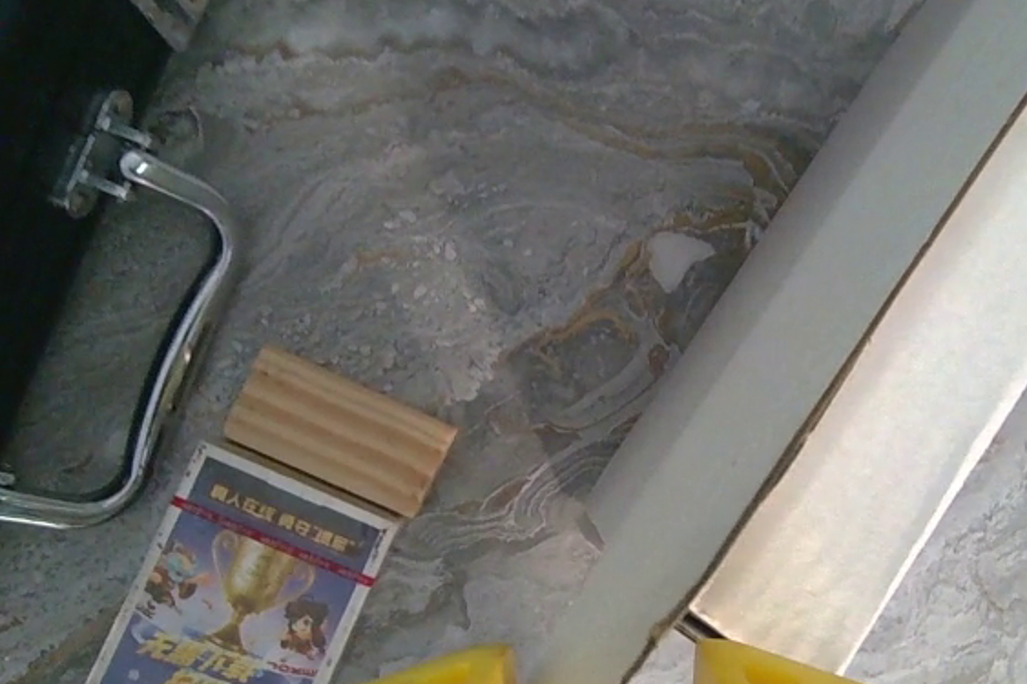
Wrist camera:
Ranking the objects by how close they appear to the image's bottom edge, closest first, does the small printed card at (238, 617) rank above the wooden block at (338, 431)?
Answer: Yes.
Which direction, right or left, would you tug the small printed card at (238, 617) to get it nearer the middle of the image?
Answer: Right.
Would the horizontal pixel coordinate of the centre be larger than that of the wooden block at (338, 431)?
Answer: Yes.
